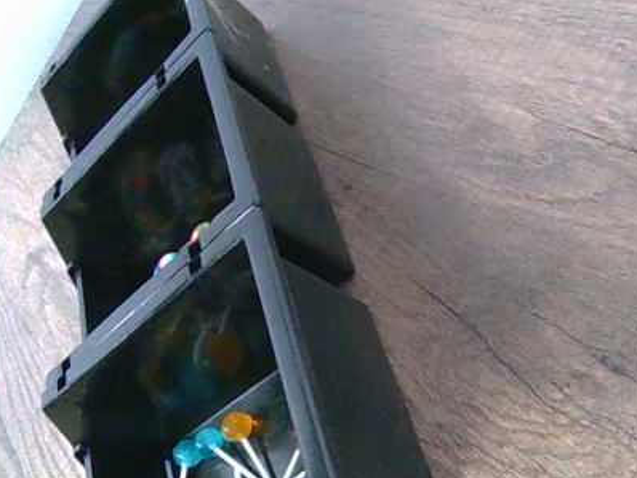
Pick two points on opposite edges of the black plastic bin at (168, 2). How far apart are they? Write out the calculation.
Physical size ≈ 13.7 cm
Edges: (55, 61), (264, 28)
Apparent size = √((264 − 55)² + (61 − 28)²) = 212 px
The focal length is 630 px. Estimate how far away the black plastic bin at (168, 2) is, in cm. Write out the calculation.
Distance from the camera = focal length × physical size ÷ apparent size = 630 × 13.7 ÷ 212 = 40.7 cm
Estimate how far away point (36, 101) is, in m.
0.64
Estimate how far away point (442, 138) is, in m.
0.29
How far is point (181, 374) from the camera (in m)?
0.29
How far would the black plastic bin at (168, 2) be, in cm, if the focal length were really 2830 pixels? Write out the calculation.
Distance from the camera = focal length × physical size ÷ apparent size = 2830 × 13.7 ÷ 212 = 182.9 cm
